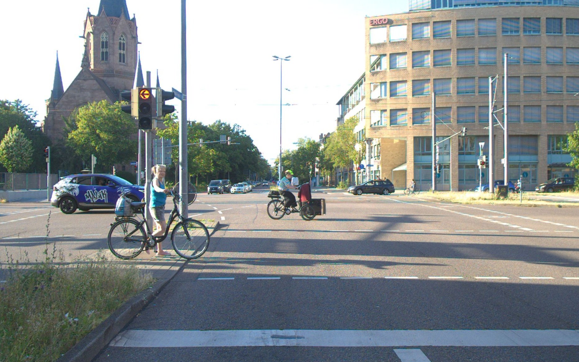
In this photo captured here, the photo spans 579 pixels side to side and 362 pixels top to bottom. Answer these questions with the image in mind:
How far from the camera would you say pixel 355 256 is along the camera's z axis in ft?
31.1

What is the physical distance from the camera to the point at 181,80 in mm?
14306

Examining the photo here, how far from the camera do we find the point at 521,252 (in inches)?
400

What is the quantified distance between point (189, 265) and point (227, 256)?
1.02m

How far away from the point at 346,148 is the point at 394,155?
740cm

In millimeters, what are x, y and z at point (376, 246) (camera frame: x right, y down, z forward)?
(1872, 1342, 10830)

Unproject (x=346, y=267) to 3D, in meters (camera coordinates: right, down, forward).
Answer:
(0.95, 1.38, 8.38)

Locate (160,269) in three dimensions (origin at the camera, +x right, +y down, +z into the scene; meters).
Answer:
(-2.10, 1.37, 8.21)

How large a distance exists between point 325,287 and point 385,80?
62348 millimetres

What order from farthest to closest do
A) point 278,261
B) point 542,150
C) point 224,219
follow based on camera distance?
point 542,150
point 224,219
point 278,261

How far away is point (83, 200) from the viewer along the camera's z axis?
70.3ft

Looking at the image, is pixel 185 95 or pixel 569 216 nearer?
pixel 185 95

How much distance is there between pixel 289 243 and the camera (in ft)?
36.8

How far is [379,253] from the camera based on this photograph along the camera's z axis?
9776mm

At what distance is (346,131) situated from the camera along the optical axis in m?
79.5

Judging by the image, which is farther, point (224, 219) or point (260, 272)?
point (224, 219)

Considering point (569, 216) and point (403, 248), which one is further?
point (569, 216)

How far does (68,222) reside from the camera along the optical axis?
706 inches

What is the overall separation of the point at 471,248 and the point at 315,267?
13.2ft

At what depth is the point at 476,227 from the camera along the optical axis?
14.4 metres

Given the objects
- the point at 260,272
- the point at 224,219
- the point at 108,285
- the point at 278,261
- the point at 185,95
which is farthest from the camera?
the point at 224,219

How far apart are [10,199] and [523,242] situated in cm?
3057

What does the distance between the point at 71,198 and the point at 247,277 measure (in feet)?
53.4
